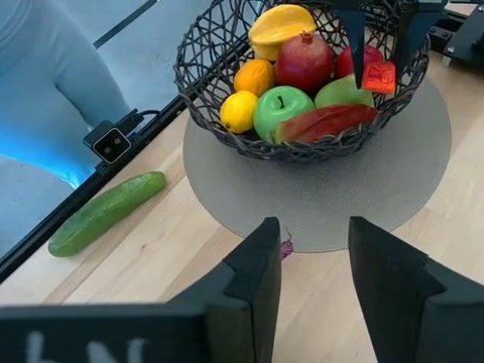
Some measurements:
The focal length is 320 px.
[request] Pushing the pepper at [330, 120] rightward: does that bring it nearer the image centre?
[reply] No.
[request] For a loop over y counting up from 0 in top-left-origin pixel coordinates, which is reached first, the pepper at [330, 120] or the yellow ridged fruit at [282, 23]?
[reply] The yellow ridged fruit.
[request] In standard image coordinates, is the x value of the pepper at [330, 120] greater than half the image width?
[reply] Yes.
